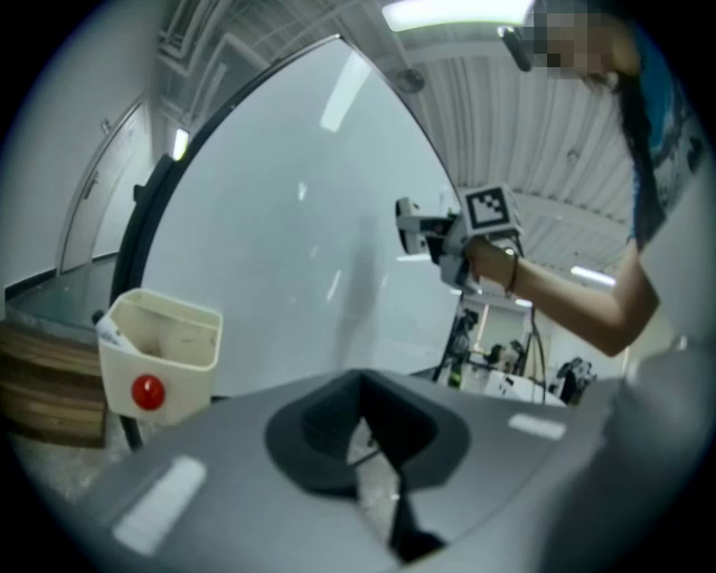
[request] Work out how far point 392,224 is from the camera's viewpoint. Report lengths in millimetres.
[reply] approximately 411 mm
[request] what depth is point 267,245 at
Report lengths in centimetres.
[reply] approximately 22.9 cm
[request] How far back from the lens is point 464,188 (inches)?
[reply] approximately 73.5 in
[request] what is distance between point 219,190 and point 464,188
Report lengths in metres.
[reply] approximately 2.606 m
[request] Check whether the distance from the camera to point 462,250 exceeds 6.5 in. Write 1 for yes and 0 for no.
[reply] 1
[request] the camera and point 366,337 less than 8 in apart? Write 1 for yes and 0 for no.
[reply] 0
